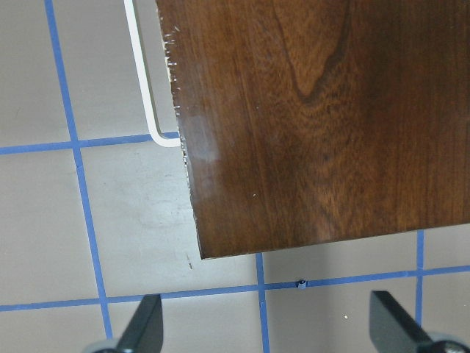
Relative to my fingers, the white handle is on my left.
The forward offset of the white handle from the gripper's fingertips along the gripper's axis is 15.7 cm.
